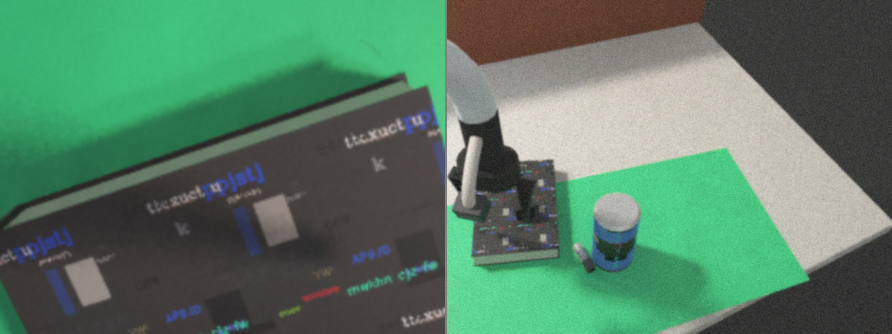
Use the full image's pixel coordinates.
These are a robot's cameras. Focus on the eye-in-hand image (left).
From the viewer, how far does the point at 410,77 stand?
178 millimetres

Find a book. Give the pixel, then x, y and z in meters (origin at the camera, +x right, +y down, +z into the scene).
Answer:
(303, 289), at (0.022, 0.034, 0.168)

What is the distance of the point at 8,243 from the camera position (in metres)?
0.170

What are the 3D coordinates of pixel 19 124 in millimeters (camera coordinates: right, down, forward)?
(-60, -13, 190)

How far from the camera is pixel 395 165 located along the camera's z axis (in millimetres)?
157

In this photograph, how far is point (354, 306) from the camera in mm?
169

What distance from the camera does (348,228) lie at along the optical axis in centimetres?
16.3

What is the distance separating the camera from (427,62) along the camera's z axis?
17.6 cm

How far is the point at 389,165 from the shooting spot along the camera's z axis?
0.157 m

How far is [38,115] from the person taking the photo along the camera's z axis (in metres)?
0.189
